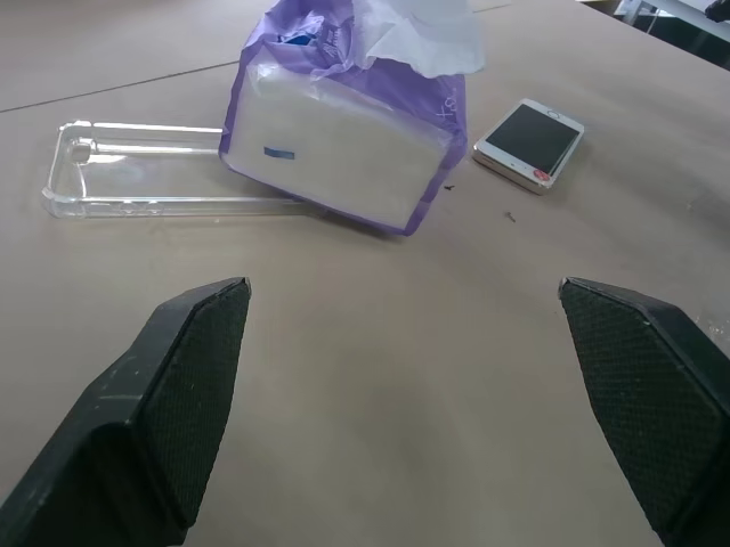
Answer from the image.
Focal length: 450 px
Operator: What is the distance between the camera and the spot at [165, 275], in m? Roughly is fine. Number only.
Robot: 0.17
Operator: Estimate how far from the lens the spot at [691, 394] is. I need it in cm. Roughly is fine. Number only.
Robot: 6
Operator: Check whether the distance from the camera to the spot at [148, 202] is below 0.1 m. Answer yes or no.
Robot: No
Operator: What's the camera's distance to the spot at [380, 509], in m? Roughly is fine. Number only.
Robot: 0.13
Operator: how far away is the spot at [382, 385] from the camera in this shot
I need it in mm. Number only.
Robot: 155
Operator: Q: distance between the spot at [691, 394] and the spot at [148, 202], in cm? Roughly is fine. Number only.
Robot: 19
